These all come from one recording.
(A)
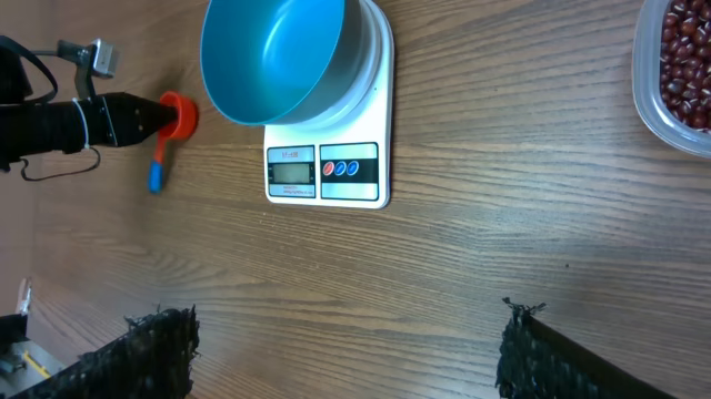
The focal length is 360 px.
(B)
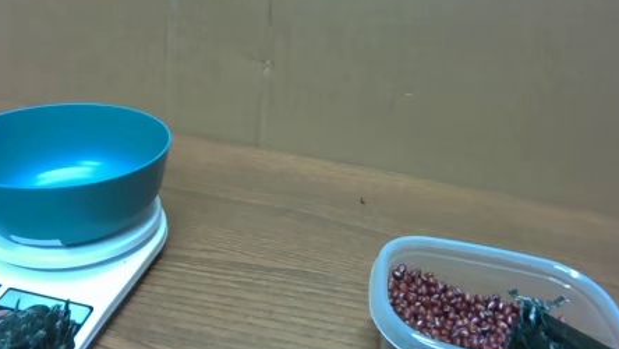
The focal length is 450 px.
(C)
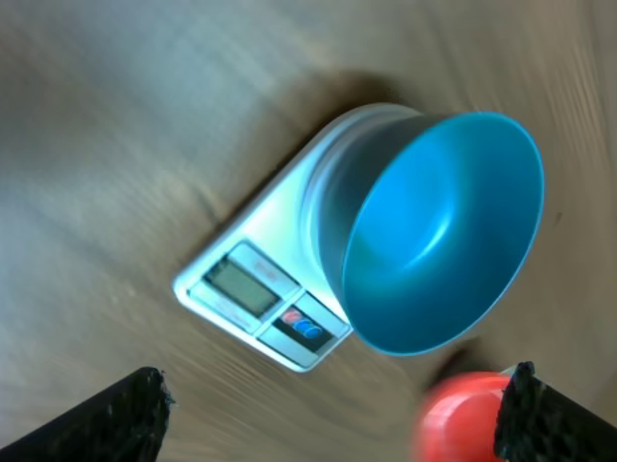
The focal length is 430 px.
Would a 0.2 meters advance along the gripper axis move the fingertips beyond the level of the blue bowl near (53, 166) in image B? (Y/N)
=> N.
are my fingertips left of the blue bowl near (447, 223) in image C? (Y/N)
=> Y.
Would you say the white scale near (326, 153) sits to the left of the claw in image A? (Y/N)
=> Y.
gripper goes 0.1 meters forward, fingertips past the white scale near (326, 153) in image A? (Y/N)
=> N.
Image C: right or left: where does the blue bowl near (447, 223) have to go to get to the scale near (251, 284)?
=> Left.
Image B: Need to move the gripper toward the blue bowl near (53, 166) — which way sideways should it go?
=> Left.
